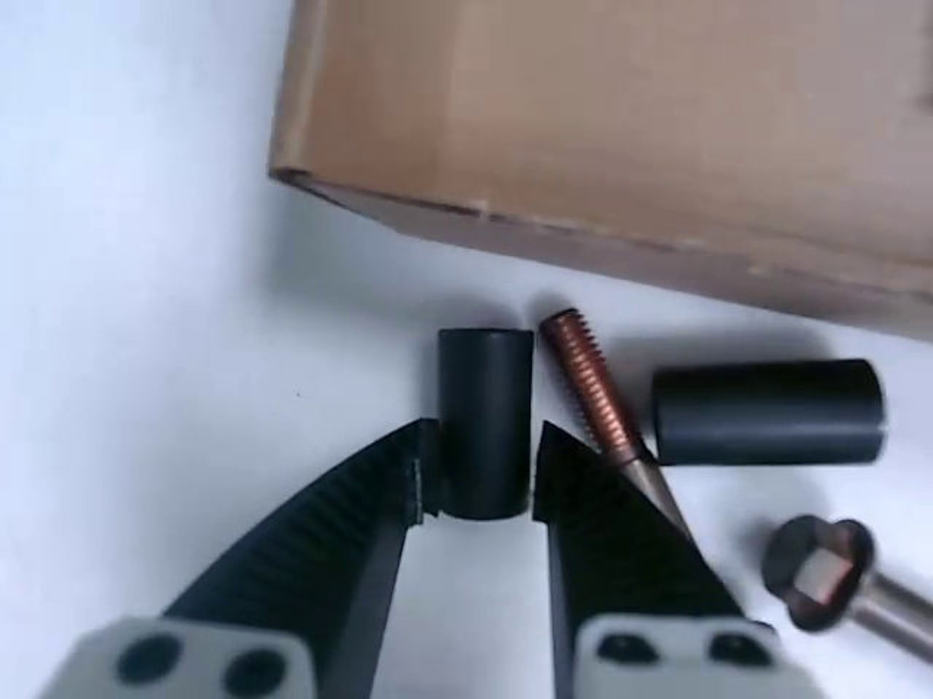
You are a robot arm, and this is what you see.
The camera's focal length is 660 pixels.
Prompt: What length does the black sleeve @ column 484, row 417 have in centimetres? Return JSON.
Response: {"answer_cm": 3.8}

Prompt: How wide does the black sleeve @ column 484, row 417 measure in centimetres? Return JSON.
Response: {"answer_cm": 1.9}

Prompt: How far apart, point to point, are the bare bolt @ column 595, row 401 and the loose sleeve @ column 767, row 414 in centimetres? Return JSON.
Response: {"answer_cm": 3.2}

